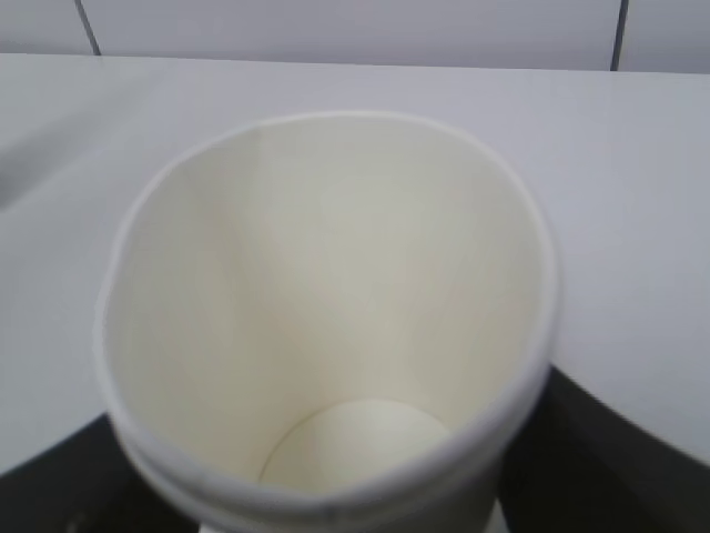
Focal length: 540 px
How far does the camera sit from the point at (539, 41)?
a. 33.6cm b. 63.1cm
a
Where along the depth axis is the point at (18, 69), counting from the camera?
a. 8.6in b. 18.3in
b
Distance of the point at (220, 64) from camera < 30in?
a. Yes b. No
a
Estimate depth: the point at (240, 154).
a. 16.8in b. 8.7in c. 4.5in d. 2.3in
c
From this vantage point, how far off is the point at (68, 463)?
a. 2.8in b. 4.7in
a
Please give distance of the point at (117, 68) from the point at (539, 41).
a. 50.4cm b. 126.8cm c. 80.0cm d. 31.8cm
d
